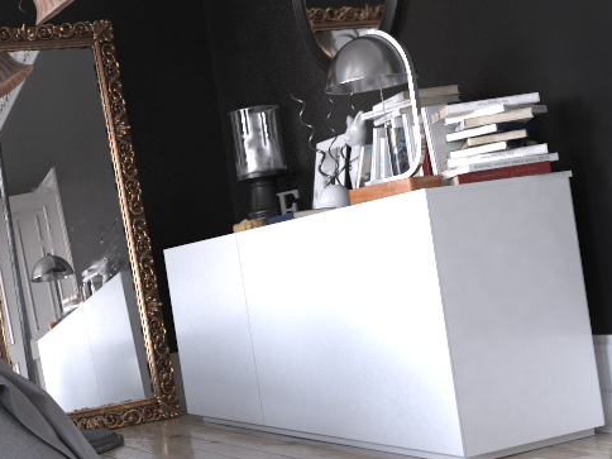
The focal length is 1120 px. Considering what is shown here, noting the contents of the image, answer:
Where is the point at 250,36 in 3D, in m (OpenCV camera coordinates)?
(-0.29, -1.02, 5.96)

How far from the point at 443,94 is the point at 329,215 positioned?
61 cm

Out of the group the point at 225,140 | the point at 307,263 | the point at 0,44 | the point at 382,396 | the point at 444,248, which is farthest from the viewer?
the point at 225,140

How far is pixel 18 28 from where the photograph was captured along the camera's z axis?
5.92 meters

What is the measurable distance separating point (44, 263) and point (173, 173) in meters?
0.94

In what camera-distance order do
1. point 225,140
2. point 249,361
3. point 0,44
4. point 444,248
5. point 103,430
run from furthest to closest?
point 225,140
point 0,44
point 103,430
point 249,361
point 444,248

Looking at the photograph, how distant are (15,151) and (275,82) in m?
1.40

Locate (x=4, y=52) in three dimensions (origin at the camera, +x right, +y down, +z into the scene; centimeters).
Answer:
(-159, -94, 587)

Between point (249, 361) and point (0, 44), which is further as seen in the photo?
point (0, 44)

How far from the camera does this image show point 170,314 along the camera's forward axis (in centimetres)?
619

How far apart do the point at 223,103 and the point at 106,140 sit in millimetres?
738

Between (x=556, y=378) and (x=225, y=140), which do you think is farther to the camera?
(x=225, y=140)

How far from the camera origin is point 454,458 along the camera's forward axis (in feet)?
11.9

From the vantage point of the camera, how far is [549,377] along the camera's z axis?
144 inches

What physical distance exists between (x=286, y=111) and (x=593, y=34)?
221cm

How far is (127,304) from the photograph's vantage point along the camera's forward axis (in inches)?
233

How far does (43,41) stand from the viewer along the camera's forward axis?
595 centimetres

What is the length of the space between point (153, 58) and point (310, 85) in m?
1.24

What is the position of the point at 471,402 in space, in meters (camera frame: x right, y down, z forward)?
(0.51, 0.54, 3.52)

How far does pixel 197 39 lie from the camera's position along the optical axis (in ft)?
21.1

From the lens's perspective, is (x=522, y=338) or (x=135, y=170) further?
(x=135, y=170)

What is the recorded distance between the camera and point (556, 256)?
3721mm

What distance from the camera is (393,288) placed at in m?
3.74
